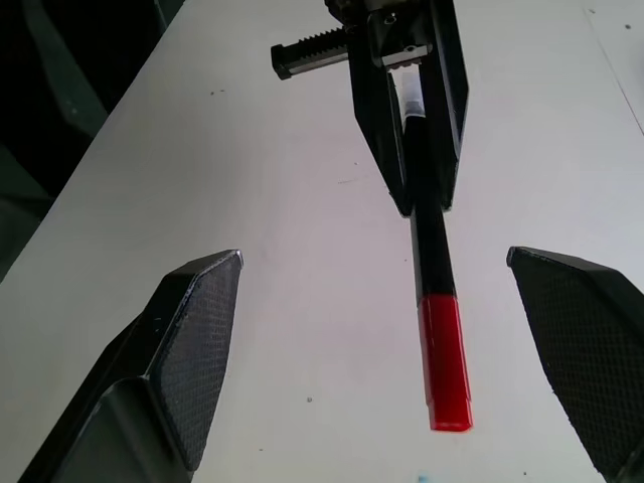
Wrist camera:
between the spot at pixel (322, 358) and the cap at (445, 360) which is further from camera
=> spot at pixel (322, 358)
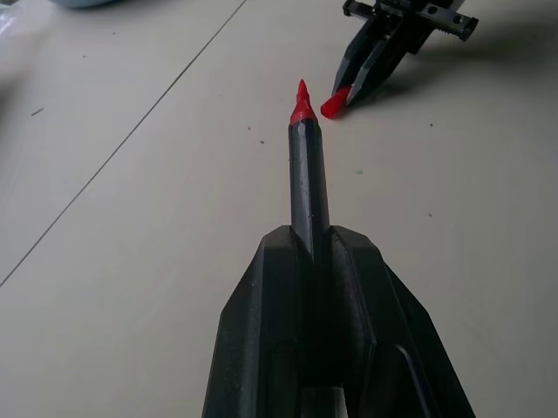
between the spot at pixel (348, 330) and the spot at pixel (127, 151) which is further from camera
=> spot at pixel (127, 151)
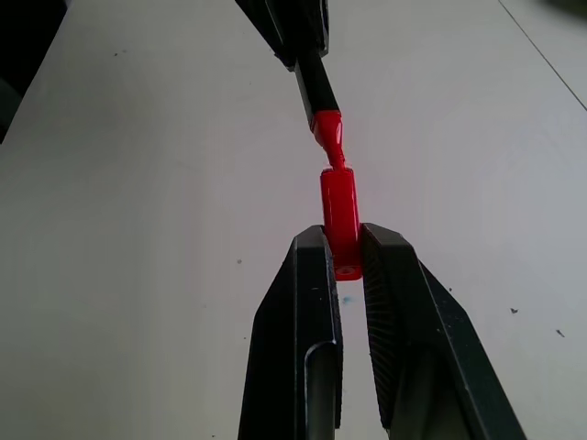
between the cap at (339, 221) and the spot at pixel (523, 25) which is further from camera
=> spot at pixel (523, 25)
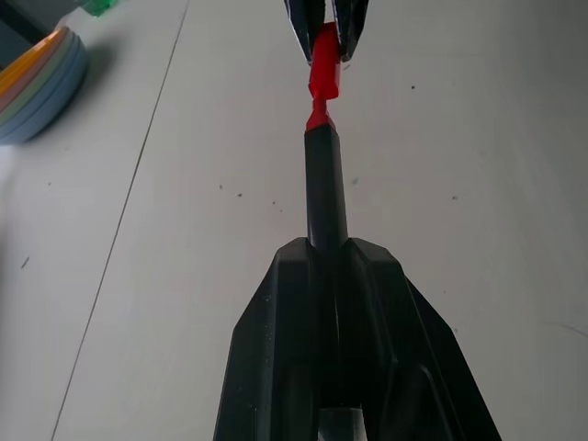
between the spot at pixel (459, 195) and the marker at (323, 188) which is further from camera
=> spot at pixel (459, 195)
